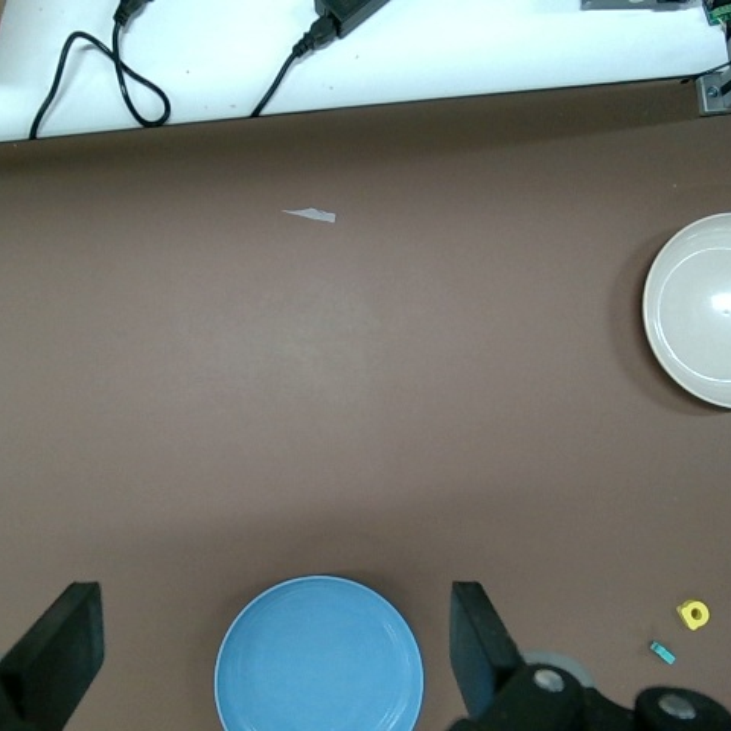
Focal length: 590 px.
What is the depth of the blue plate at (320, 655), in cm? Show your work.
Physical size ≈ 19.1 cm
Edge pixels: (218, 653), (419, 653)
Size in pixels = 419 − 218 = 201 px
Depth = focal length × physical size ÷ size in pixels = 590 × 19.1 ÷ 201 = 56.1 cm
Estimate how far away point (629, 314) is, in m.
0.60
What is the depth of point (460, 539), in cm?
58.6
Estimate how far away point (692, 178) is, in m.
0.61
